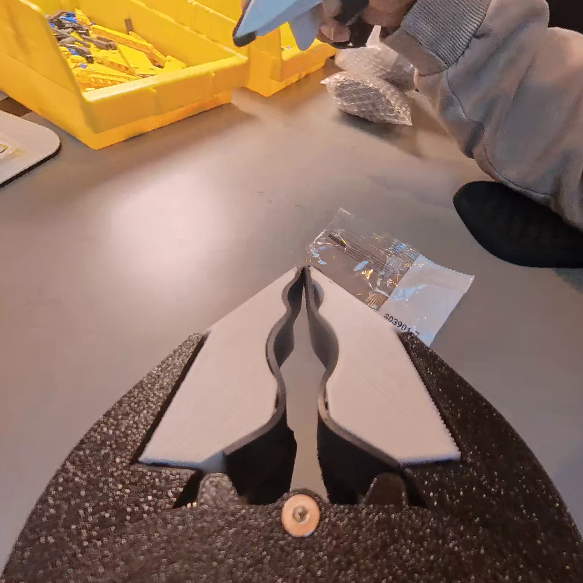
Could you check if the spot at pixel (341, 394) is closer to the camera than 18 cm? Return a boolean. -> true
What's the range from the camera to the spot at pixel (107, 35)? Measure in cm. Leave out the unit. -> 41.7
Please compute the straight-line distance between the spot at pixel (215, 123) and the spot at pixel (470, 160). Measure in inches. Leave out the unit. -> 13.7
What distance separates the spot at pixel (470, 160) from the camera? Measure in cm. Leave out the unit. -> 46.4
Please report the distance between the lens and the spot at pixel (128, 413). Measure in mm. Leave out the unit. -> 74
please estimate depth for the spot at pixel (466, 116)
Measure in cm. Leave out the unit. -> 32.0
